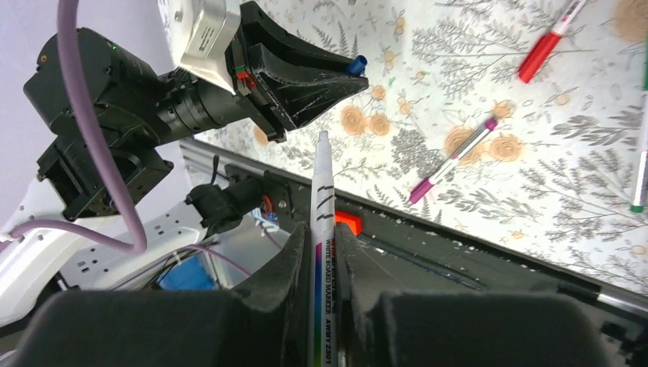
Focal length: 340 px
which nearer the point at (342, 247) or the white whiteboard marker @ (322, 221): The point at (342, 247).
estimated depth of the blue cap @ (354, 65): 30.3cm.
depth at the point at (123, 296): 3.3cm.
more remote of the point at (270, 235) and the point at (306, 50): The point at (270, 235).
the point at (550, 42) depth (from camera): 26.5cm.
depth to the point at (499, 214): 36.4cm.
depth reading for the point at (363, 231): 52.0cm.
